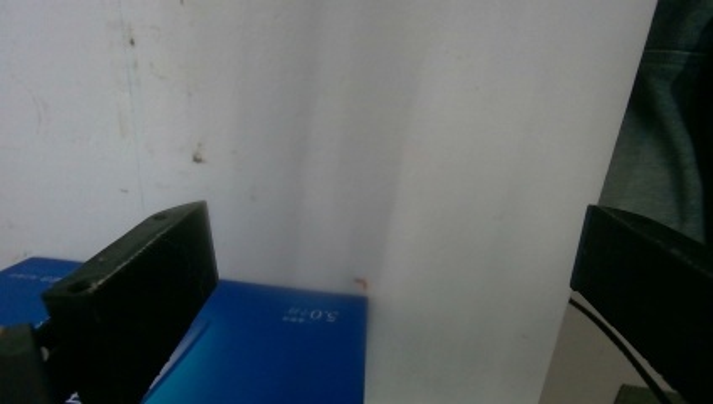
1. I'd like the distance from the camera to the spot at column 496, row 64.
Approximately 209 millimeters.
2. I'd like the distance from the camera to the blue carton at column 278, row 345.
Approximately 201 millimeters.
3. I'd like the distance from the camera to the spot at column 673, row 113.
Approximately 309 millimeters.
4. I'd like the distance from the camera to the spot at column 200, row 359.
Approximately 184 millimeters.
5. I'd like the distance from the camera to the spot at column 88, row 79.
Approximately 221 millimeters.
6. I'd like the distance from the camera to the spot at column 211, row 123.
Approximately 226 millimeters.
